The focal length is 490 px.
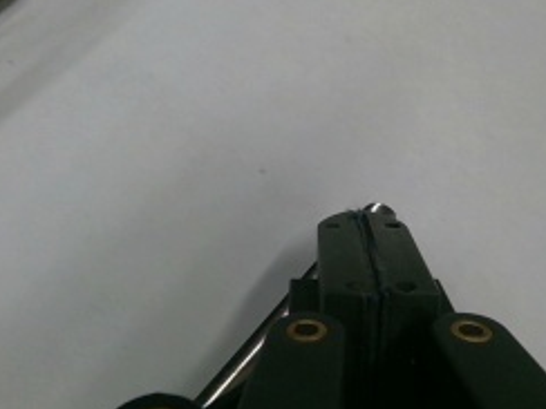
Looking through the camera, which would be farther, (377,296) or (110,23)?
(110,23)

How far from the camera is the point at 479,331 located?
0.068 metres

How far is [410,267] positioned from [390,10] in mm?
99

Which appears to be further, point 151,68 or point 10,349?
point 151,68

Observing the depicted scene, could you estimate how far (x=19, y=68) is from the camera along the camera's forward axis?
0.468 ft

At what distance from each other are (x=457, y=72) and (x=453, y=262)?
0.193 feet

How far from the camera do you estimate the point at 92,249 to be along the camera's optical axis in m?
0.116

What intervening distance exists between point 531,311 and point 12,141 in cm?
13.5

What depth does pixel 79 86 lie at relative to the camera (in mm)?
139

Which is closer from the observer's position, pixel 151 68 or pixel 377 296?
pixel 377 296

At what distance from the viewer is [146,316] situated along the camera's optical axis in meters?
0.109

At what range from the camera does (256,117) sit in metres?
0.132

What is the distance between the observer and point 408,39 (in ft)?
0.467

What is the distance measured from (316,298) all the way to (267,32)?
0.092 m

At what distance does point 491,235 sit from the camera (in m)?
0.113

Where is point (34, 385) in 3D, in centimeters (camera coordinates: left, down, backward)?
(4.9, 3.8, -10.3)

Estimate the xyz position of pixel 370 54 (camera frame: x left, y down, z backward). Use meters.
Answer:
(-0.029, -0.044, -0.140)

